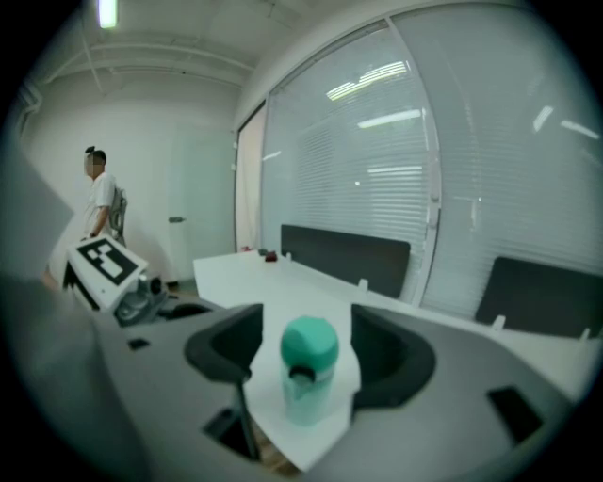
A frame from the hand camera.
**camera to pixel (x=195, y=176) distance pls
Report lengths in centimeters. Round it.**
Estimated at 159 centimeters.

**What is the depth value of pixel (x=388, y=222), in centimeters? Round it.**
Somewhere near 53 centimeters.

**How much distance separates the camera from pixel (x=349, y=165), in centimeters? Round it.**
Roughly 63 centimeters from the viewpoint.

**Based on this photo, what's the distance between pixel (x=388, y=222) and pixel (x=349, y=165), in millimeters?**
336 millimeters

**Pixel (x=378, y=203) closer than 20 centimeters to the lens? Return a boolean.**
False

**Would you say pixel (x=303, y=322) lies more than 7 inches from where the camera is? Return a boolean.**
False

